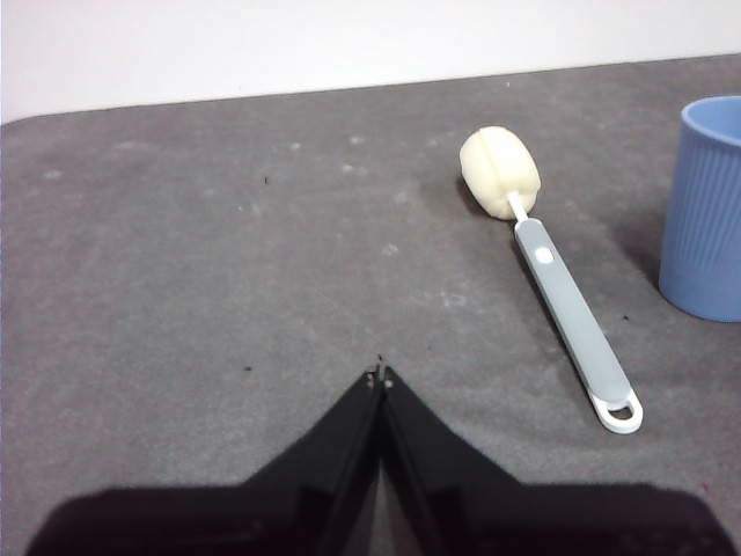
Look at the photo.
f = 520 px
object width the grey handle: 1.9 cm.
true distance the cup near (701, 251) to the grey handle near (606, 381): 9.5 cm.
